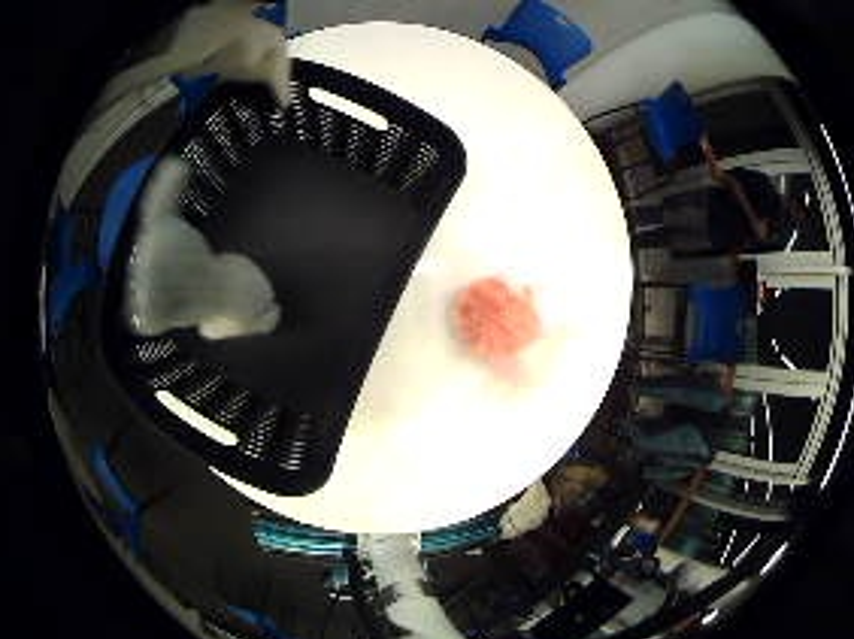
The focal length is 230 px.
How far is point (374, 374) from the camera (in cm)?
28.1
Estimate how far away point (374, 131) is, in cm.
19.9
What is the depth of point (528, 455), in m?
0.387
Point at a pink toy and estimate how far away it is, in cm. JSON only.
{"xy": [498, 319], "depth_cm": 25.5}
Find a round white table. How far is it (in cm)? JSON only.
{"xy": [549, 165], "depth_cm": 39.7}
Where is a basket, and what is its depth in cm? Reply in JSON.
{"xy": [425, 162], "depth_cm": 22.4}
